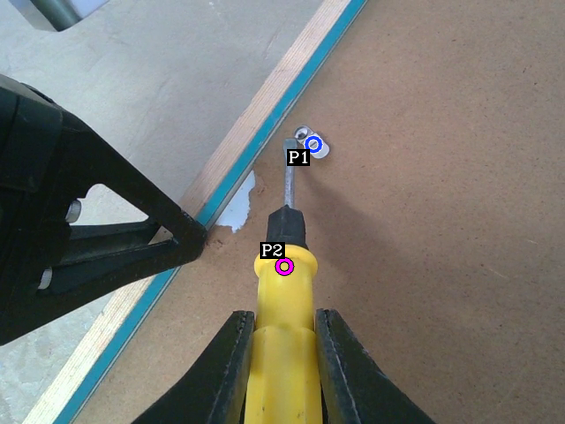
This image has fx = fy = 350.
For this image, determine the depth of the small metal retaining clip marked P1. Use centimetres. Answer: 15.7 centimetres
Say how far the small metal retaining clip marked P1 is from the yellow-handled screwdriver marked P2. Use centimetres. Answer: 7.7 centimetres
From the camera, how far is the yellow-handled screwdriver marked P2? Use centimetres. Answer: 9.7 centimetres
